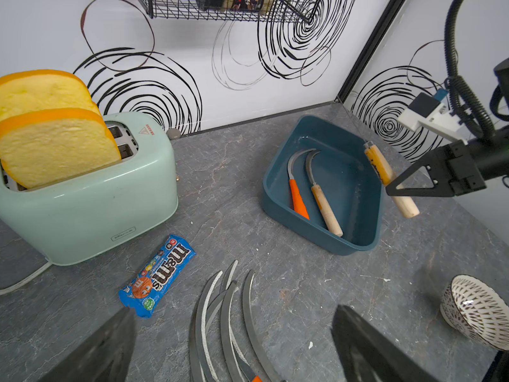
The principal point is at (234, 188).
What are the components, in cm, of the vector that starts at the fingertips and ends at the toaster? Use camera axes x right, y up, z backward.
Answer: -20.3, 2.1, -17.8
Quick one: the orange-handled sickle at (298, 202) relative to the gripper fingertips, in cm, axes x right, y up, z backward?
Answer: 14.7, 3.0, -39.4
